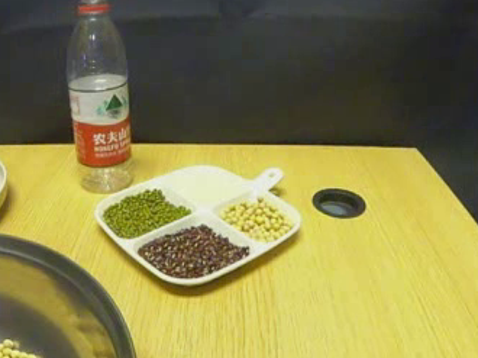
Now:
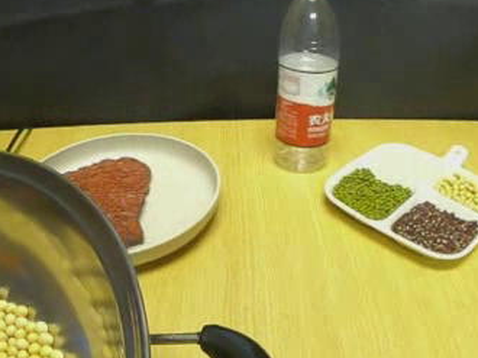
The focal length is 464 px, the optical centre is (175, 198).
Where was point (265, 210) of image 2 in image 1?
[40, 227]
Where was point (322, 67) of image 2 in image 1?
[107, 85]
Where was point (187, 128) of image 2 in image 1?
[25, 149]
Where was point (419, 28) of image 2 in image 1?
[257, 45]
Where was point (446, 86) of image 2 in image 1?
[295, 107]
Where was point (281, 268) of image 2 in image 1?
hidden
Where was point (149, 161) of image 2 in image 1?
out of view
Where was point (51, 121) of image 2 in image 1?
out of view
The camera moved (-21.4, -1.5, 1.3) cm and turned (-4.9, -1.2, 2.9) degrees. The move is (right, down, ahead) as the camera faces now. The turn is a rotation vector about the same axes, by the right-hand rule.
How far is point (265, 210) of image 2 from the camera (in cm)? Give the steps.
Match in image 1: (40, 227)
Lens distortion: too large to triangulate
Depth: about 44.8 cm
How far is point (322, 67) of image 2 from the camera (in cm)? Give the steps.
Match in image 1: (107, 85)
Lens distortion: too large to triangulate
Depth: about 42.1 cm
